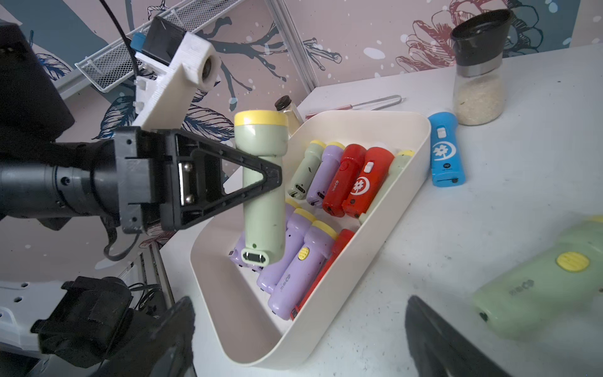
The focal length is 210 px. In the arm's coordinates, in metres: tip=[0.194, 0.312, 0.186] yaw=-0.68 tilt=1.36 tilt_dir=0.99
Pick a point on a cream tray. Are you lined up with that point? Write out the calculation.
Cream tray: pixel (421, 157)
Going straight down, the gripper lands: below the image
Offset right in the image ≈ 0.116 m
Offset up in the image ≈ 0.186 m
Image right, in the arm's axes = (cos(yaw), sin(yaw)) = (cos(-0.68), sin(-0.68)) = (0.778, -0.629)
Image up, in the arm's axes = (-sin(yaw), cos(yaw)) = (0.629, 0.778)
Move = offset right * image right + offset up * image up = 0.116 * (0.778, -0.629) + 0.186 * (0.629, 0.778) = (0.207, 0.072) m
New position = tip + move = (0.194, 0.312) + (0.207, 0.072) = (0.401, 0.384) m
Length of the move = sqrt(0.207^2 + 0.072^2) = 0.219 m
Lined up (within 0.02 m)? 0.219 >= 0.02, so no
